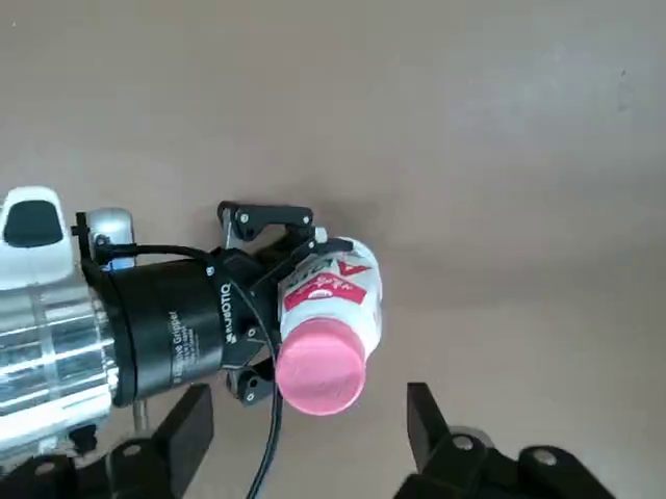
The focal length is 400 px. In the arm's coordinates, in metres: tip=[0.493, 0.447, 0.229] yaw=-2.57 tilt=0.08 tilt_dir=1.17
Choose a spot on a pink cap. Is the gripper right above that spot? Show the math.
Pink cap: pixel (319, 371)
Going straight down, the gripper lands at: (318, 367)
Offset right in the picture ≈ 0.001 m
Offset up in the picture ≈ -0.003 m
Picture right, in the arm's axes = (cos(yaw), sin(yaw)) = (cos(-2.57), sin(-2.57)) = (-0.841, -0.541)
Picture up, in the arm's axes = (-sin(yaw), cos(yaw)) = (0.541, -0.841)
Move = offset right × picture right + offset up × picture up = 0.001 × (-0.841, -0.541) + (-0.003) × (0.541, -0.841) = (-0.002, 0.002) m
Target = tip + move = (0.493, 0.447) + (-0.002, 0.002) = (0.491, 0.449) m
Length of the move = √((-0.002)² + 0.002²) = 0.003 m
Lined up (within 0.02 m)? 0.003 < 0.02, so yes
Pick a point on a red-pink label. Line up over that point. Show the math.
Red-pink label: pixel (325, 285)
Going straight down, the gripper lands at: (318, 367)
Offset right in the picture ≈ -0.001 m
Offset up in the picture ≈ 0.024 m
Picture right, in the arm's axes = (cos(yaw), sin(yaw)) = (cos(-2.57), sin(-2.57)) = (-0.841, -0.541)
Picture up, in the arm's axes = (-sin(yaw), cos(yaw)) = (0.541, -0.841)
Move = offset right × picture right + offset up × picture up = -0.001 × (-0.841, -0.541) + 0.024 × (0.541, -0.841) = (0.014, -0.020) m
Target = tip + move = (0.493, 0.447) + (0.014, -0.020) = (0.507, 0.427) m
Length of the move = √(0.014² + (-0.020)²) = 0.024 m
Lined up before moving (within 0.02 m)? 0.024 ≥ 0.02, so no
